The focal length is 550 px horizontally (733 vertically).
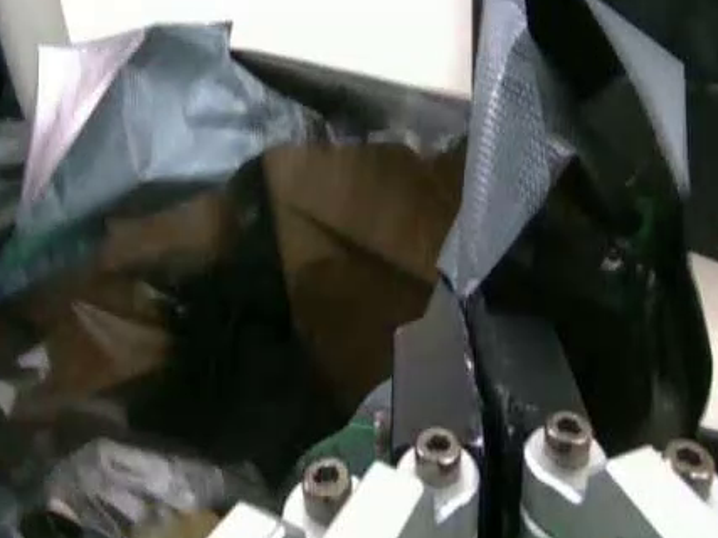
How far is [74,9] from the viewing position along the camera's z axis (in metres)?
0.730

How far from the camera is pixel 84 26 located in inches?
28.87

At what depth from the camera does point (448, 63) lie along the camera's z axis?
55.1cm

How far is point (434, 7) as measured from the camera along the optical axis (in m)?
0.545

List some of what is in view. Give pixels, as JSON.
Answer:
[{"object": "garbage bag", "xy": [295, 242]}]

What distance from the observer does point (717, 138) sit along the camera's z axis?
17.29 inches

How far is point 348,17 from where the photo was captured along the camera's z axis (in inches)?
23.17

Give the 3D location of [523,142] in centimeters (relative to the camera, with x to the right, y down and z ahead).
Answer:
(3.6, -2.1, 11.9)

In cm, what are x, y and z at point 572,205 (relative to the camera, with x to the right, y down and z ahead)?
(4.7, -1.1, 11.9)

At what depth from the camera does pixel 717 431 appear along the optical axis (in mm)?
547

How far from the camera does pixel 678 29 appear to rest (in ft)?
1.428
